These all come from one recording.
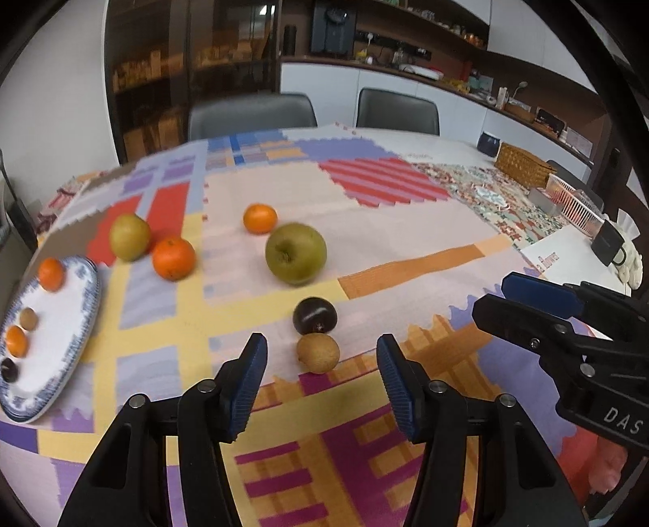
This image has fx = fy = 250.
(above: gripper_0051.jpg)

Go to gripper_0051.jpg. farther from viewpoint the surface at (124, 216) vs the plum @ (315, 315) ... the surface at (124, 216)
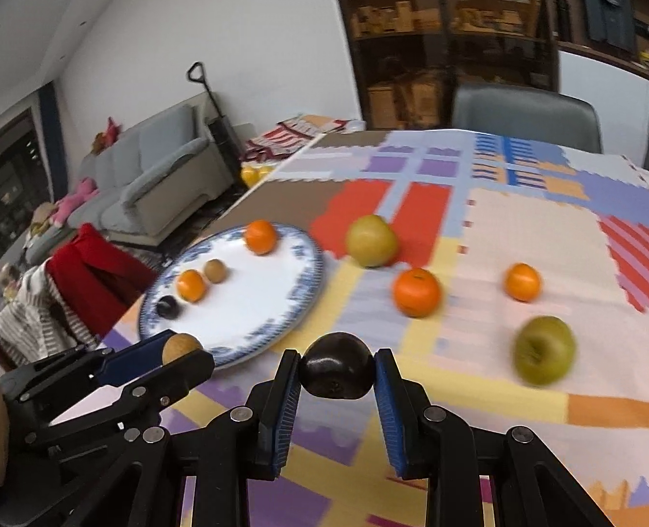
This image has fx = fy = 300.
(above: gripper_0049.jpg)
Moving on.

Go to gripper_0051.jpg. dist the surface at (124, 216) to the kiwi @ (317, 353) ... 0.234 m
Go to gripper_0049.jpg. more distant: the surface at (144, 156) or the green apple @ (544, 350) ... the surface at (144, 156)
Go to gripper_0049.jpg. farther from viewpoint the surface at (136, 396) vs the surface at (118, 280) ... the surface at (118, 280)
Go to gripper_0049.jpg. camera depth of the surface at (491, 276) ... 0.247 m
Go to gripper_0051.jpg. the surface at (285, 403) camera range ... 0.140 m
